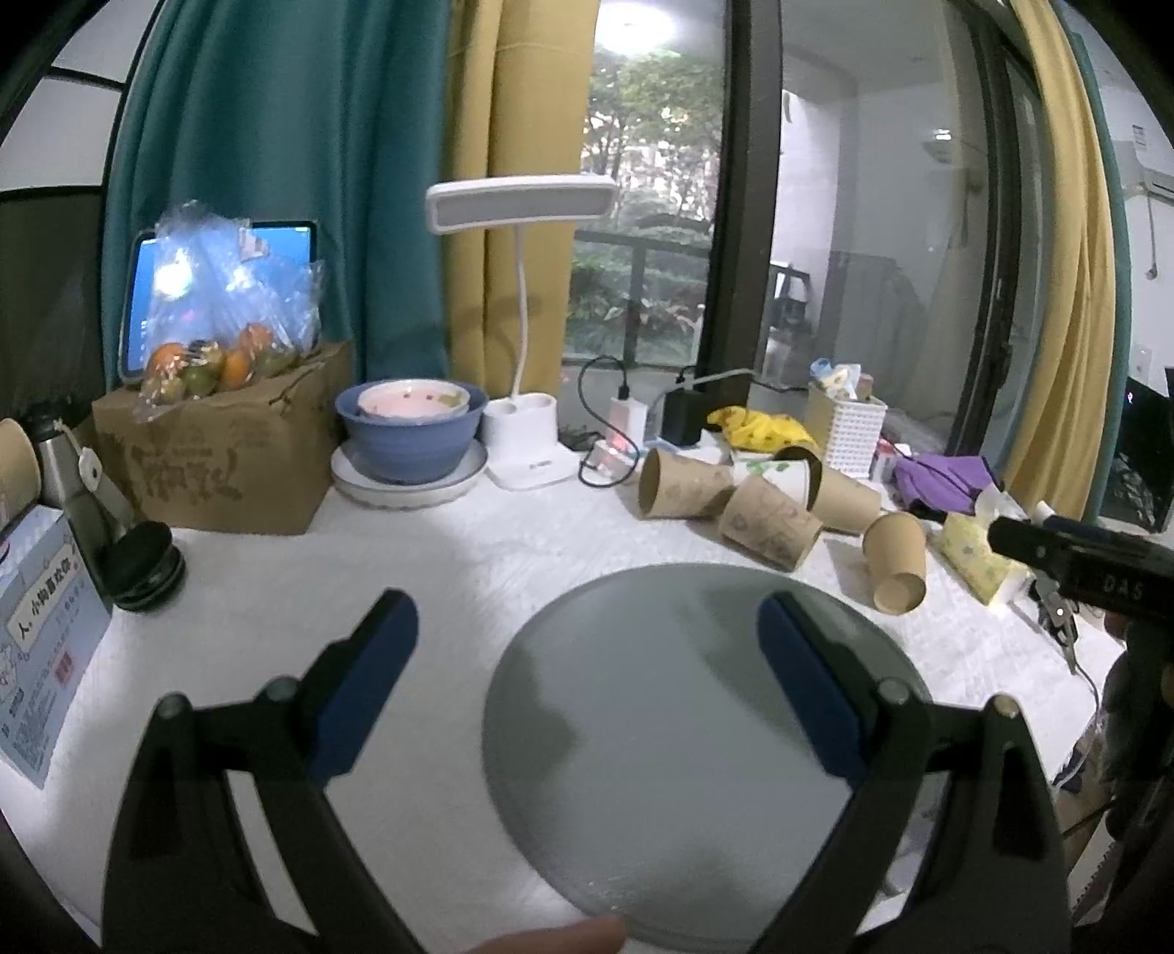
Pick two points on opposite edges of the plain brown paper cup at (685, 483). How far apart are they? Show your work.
Real size ≈ 6.0 cm
Edge pixels: (678, 517), (692, 459)
Size in the image = √((692 − 678)² + (517 − 459)²) = 60 px
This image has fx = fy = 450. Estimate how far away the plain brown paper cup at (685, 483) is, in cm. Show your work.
Distance from the camera = focal length × real size ÷ size in the image = 450 × 6.0 ÷ 60 = 45.0 cm
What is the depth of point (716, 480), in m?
0.443
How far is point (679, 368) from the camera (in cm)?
71.4
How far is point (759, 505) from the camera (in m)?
0.388
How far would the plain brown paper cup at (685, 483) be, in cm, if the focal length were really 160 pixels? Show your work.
Distance from the camera = focal length × real size ÷ size in the image = 160 × 6.0 ÷ 60 = 16.0 cm
